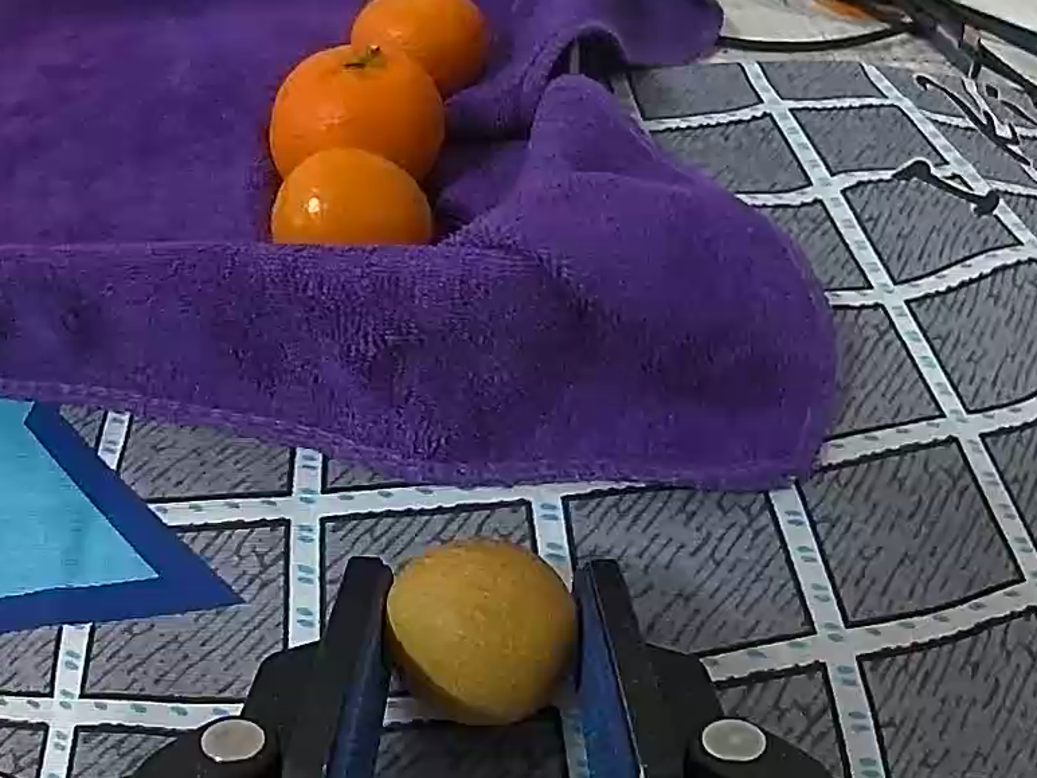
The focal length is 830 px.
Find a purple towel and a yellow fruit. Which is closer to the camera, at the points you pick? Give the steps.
Purple towel: pixel (104, 67), depth ≈ 26.5 cm
Yellow fruit: pixel (477, 620), depth ≈ 10.2 cm
Comparison: 10.2 < 26.5
Answer: yellow fruit
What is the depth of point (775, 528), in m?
0.136
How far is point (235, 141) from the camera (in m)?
0.218
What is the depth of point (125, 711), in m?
0.119
